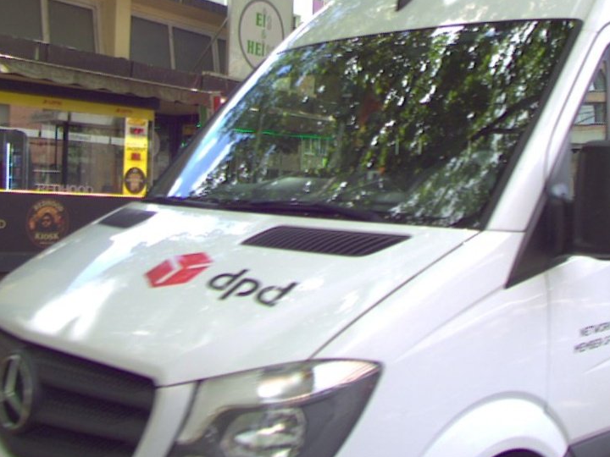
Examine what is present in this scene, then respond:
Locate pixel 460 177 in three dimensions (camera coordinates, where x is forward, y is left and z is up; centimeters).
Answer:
(272, -50, 16)

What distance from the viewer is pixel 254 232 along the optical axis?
257 cm

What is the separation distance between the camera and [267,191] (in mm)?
2952

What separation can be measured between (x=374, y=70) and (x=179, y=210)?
184 centimetres

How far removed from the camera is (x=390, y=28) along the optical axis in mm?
3336

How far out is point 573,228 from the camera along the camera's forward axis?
2.53 m

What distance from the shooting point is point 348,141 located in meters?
4.52

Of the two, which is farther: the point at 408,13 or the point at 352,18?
the point at 352,18

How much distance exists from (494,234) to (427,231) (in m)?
0.18

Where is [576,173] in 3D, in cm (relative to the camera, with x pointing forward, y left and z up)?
(255, -81, 16)

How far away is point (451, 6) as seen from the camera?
325 cm

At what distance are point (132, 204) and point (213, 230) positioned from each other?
103cm

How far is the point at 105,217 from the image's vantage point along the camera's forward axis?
11.1 ft

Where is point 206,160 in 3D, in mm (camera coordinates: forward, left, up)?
(3745, 444, 295)

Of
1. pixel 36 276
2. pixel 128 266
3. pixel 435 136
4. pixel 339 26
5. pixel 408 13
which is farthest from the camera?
pixel 435 136

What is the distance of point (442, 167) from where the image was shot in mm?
2854

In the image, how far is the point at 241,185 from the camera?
3.46 metres

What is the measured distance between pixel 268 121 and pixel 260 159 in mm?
237

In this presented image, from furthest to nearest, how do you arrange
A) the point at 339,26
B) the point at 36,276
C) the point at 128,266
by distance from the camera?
the point at 339,26
the point at 36,276
the point at 128,266

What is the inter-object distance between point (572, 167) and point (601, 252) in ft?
0.86

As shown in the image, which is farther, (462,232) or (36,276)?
(36,276)

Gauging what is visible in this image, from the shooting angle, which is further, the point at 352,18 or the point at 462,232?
the point at 352,18

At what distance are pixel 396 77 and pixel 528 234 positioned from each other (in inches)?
84.9
